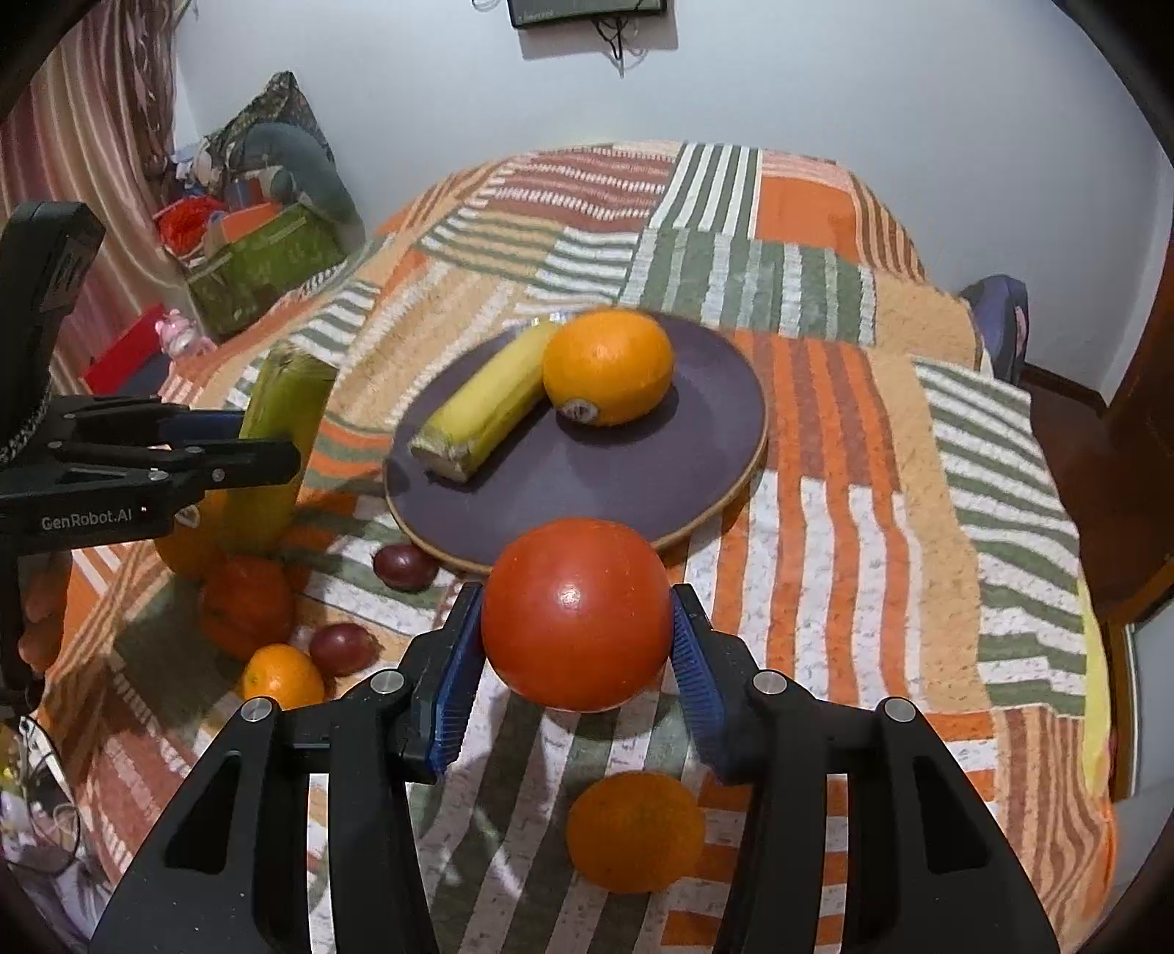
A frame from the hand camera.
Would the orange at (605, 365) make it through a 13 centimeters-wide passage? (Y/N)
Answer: Y
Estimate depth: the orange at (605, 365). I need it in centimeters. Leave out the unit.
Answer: 18.9
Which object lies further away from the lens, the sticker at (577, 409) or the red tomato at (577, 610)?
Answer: sticker
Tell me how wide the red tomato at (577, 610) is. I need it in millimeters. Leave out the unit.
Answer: 43
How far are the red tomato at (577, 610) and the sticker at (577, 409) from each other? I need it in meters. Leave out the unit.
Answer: 0.123
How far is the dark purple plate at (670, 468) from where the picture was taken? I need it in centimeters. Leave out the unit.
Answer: 19.0
